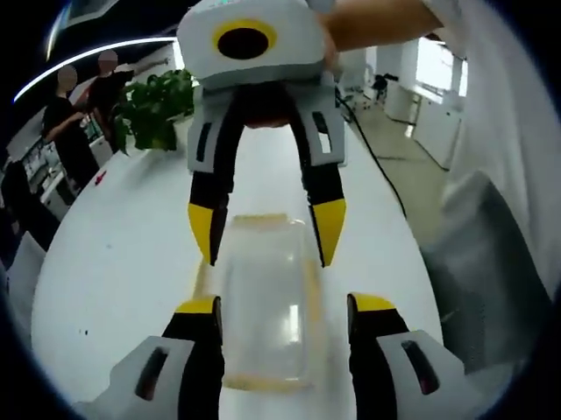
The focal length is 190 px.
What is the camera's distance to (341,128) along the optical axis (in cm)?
10.3

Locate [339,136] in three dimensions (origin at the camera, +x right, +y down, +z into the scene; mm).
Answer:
(33, -45, 104)

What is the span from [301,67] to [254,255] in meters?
0.237

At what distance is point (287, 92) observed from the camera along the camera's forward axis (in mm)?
99

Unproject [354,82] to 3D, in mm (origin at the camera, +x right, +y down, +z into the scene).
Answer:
(1133, -2109, 2366)

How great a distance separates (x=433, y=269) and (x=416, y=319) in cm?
10.2

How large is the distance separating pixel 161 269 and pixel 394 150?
256.7cm

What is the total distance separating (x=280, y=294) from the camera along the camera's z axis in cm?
22.0

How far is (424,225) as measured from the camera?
124.1 centimetres

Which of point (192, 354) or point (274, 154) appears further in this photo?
point (274, 154)

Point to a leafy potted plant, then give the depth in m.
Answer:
(153, 109), 0.325 m

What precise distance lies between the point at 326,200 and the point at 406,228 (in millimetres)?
251

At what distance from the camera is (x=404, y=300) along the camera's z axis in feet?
0.635

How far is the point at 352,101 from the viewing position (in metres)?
3.018

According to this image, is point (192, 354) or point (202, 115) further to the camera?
point (202, 115)

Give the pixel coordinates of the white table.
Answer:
[114,262]

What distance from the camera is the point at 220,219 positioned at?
12.5cm

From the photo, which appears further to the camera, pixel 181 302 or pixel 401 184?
pixel 401 184

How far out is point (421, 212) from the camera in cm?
133.7
